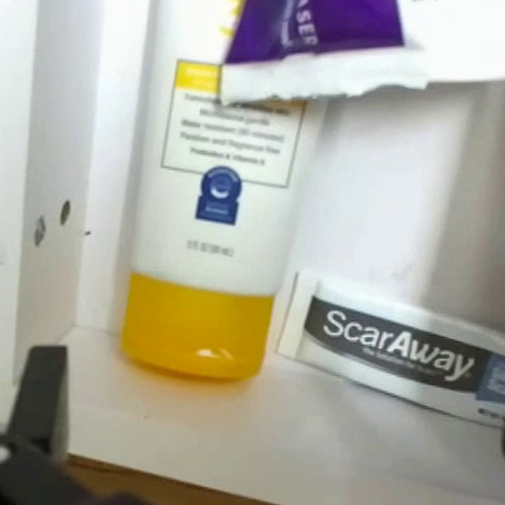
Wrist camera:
Operator: To put a marker next to the yellow cap at pixel x=194, y=330 on the side farthest from the purple packet at pixel x=322, y=45, should it go on the right or left of the yellow cap at pixel x=194, y=330 in the photo?
Robot: left
Operator: Starting above the yellow cap at pixel x=194, y=330, does the gripper need to move right in the image to reach the purple packet at pixel x=322, y=45?
Robot: yes
